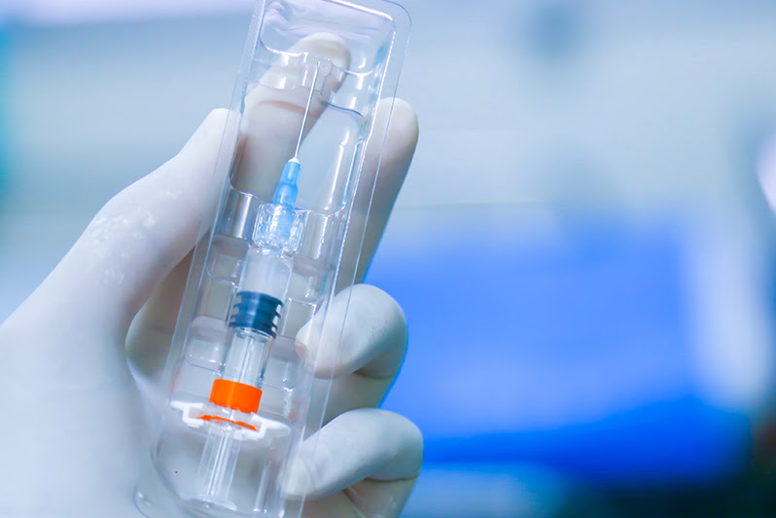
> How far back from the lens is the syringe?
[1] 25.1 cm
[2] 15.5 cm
[1]
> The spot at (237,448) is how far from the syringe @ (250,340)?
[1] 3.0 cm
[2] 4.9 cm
[1]
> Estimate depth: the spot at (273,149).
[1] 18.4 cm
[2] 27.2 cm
[2]
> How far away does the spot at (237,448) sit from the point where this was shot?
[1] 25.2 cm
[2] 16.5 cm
[1]
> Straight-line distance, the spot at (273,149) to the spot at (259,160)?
0.5 cm
